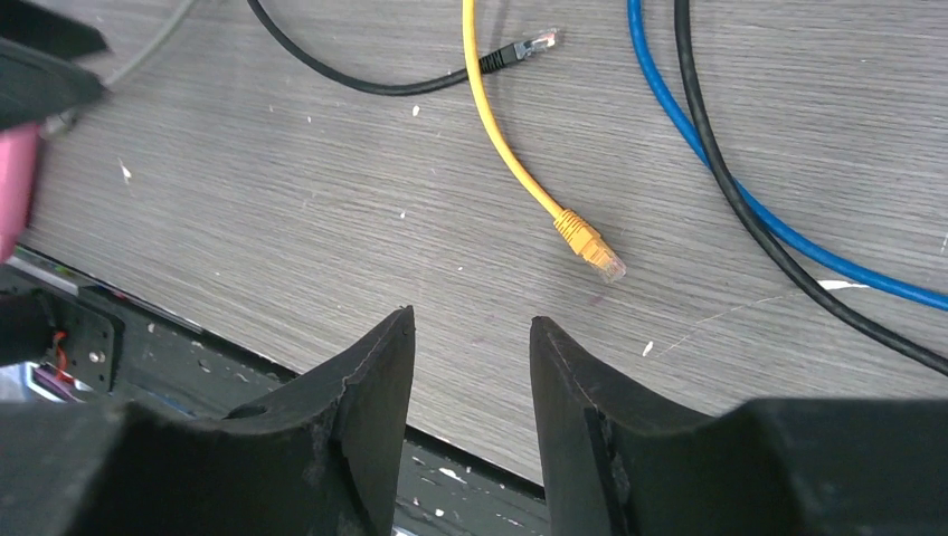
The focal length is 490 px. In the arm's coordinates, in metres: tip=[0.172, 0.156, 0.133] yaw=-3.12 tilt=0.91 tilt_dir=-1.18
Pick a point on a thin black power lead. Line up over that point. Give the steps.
Thin black power lead: at (880, 334)
Where the gripper would land: (567, 290)
Error right in the picture ≈ 0.137 m
Error up in the picture ≈ -0.013 m
Picture right, in the arm's axes = (cos(yaw), sin(yaw)) = (cos(-3.12), sin(-3.12)) = (-1.000, -0.022)
Picture up, in the arm's axes = (-sin(yaw), cos(yaw)) = (0.022, -1.000)
Move = error right × picture right + error up × picture up = 0.137 × (-1.000, -0.022) + (-0.013) × (0.022, -1.000) = (-0.137, 0.010) m
New position = tip + move = (0.172, 0.156) + (-0.137, 0.010) = (0.035, 0.166) m
Length of the move = √((-0.137)² + 0.010²) = 0.137 m
Lined up to begin with (within 0.02 m)? 0.137 ≥ 0.02, so no
